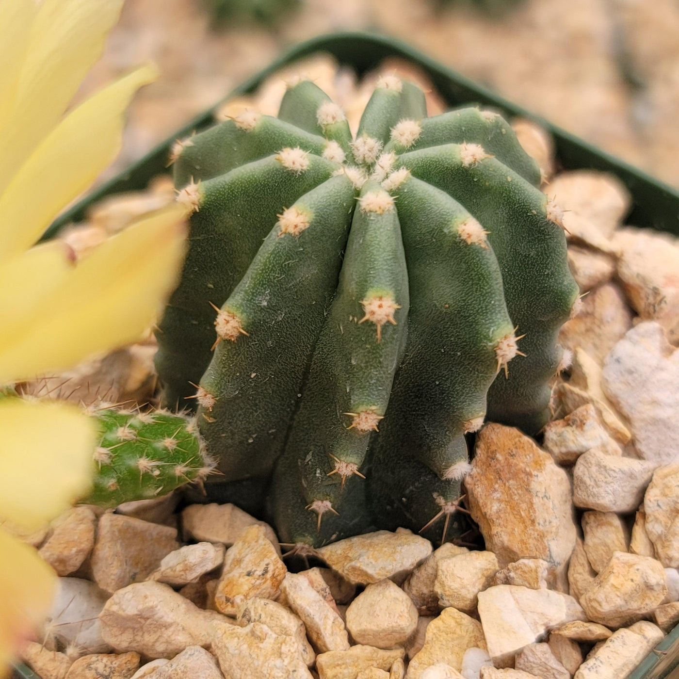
Input: I want to know how far pixel x=35, y=204 is from the camera.
Output: About 10.3cm from the camera.
Input: How far is the white woolly areole at pixel x=379, y=311 from where the picture was taken?
Output: Looks like 12.7cm.
Input: Check which of the tan pebble at pixel x=520, y=500 and the cactus crown at pixel x=361, y=303 is farther from the camera.
Output: The tan pebble, I'd say.
Input: So how far away from us is pixel x=381, y=138 in this picture?
Output: Approximately 14.7cm.
Input: Roughly how far is the cactus crown at pixel x=361, y=303 from pixel x=509, y=483 in the actual scene?
Output: Close to 3.9cm.
Input: which one is more distant pixel x=301, y=249 or pixel x=509, y=483
Output: Pixel x=509, y=483 sits farther back.
